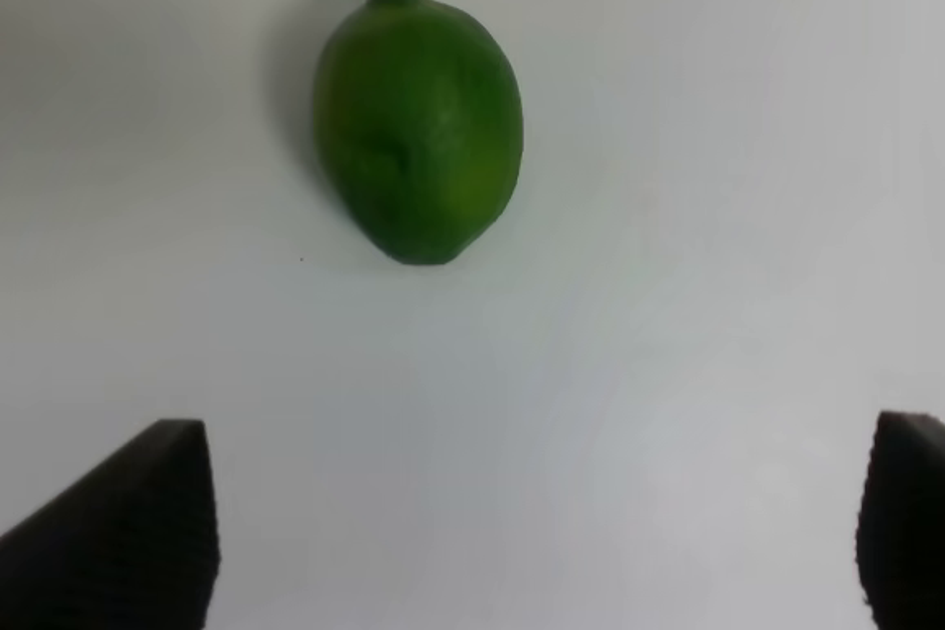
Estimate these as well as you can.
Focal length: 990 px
**Edge to edge, how wide is the green fruit located at 418,106, in cm? Reply in plain English.**
The green fruit located at 418,106 is roughly 7 cm across.

**What's the distance to the green fruit located at 418,106 from the camera position, in cm? Reply in plain English.**
In camera coordinates, the green fruit located at 418,106 has a depth of 29 cm.

